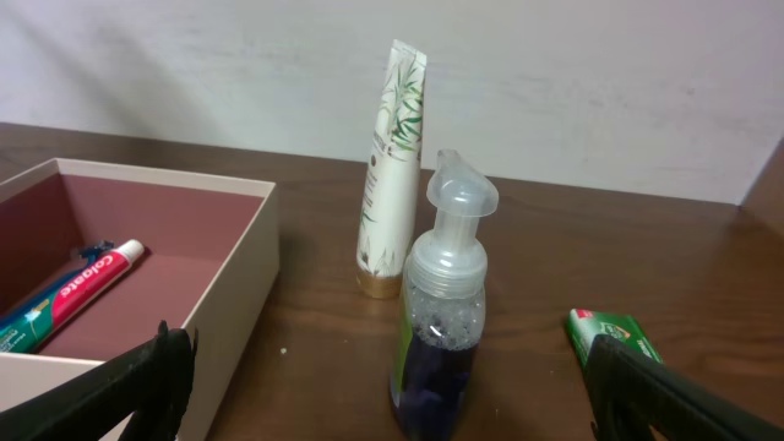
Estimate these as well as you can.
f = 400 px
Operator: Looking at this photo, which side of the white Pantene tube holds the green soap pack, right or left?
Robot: right
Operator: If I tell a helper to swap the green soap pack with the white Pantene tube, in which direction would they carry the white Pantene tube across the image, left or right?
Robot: right
